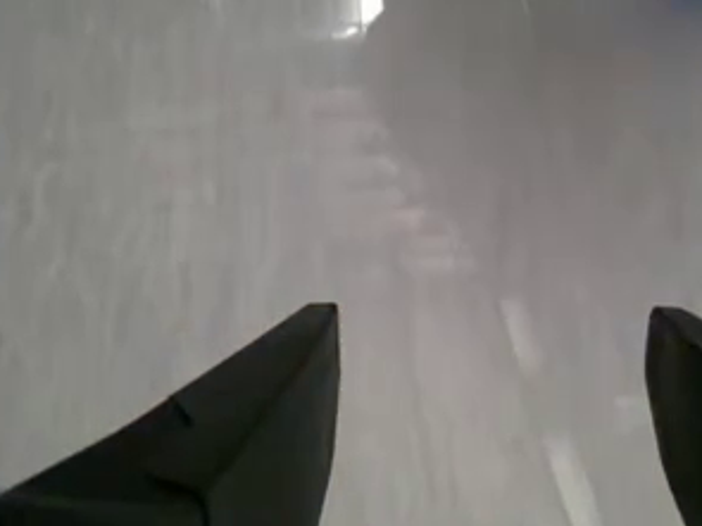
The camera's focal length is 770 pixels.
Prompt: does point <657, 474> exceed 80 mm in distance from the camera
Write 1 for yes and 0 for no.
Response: 1

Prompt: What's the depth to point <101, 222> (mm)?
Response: 201

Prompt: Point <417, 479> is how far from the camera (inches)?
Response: 6.7

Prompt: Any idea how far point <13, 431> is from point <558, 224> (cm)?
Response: 14.0

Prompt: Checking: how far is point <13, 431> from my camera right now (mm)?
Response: 172

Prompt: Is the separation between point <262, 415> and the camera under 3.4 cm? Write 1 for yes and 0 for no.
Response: 0

